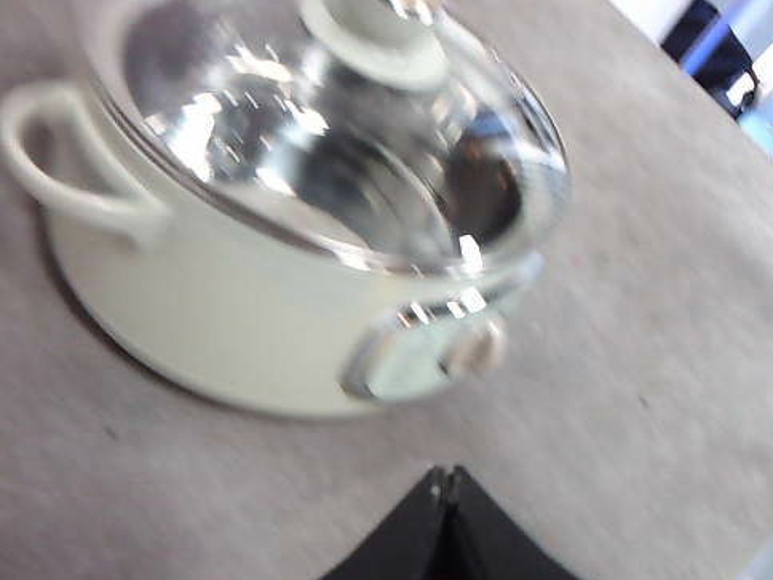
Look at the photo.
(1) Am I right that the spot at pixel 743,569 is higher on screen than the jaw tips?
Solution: no
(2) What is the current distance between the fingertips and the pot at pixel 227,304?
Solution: 19.7 cm
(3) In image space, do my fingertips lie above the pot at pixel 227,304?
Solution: no
